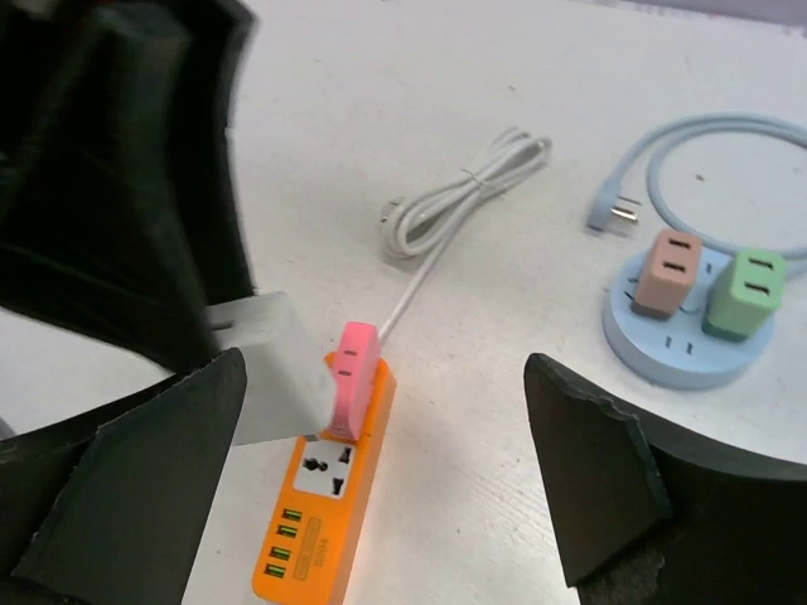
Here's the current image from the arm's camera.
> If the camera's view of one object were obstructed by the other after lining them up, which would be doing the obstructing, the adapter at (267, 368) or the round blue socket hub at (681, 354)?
the adapter
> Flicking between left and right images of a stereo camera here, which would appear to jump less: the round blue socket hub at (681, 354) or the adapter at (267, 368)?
the round blue socket hub
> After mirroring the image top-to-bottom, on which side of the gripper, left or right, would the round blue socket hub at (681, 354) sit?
right
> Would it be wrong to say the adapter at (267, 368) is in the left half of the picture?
no
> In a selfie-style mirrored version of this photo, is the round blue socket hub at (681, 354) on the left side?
yes
